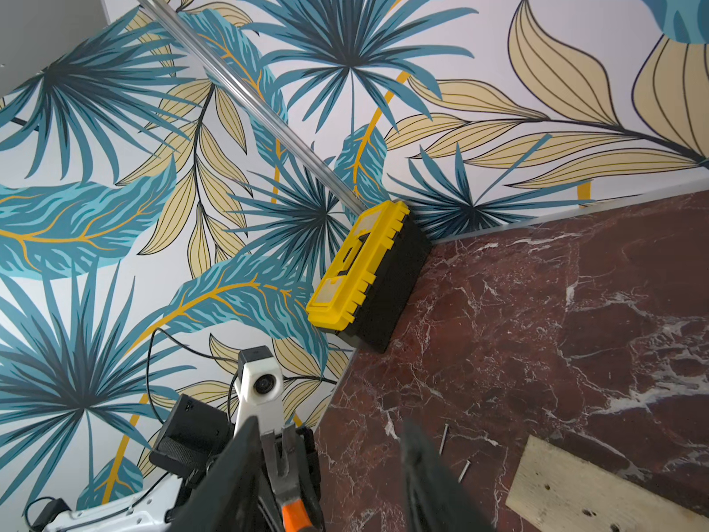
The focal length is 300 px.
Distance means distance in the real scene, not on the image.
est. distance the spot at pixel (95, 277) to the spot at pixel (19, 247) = 13.6 centimeters
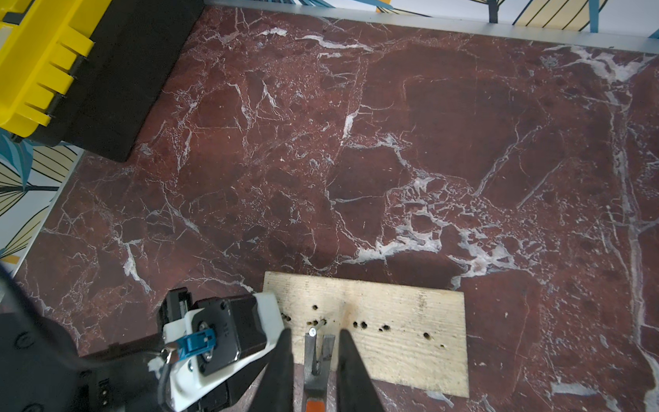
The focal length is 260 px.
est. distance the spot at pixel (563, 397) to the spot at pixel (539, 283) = 9.0 centimeters
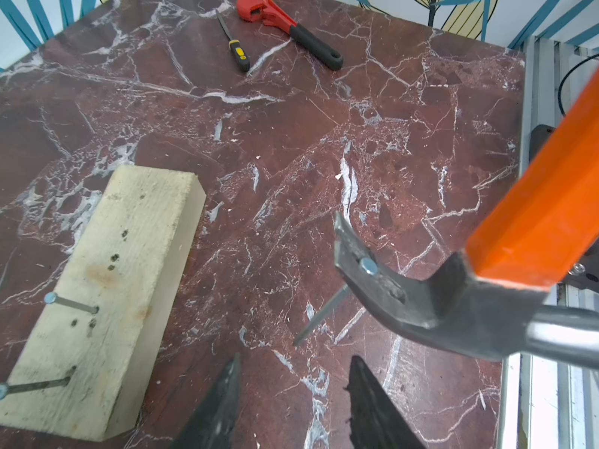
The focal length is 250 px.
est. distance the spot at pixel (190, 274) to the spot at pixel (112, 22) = 45.4 centimeters
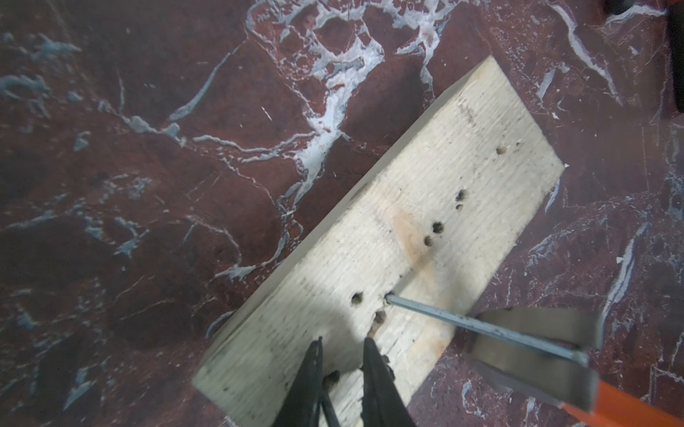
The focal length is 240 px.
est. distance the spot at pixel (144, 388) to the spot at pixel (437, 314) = 14.1 centimeters
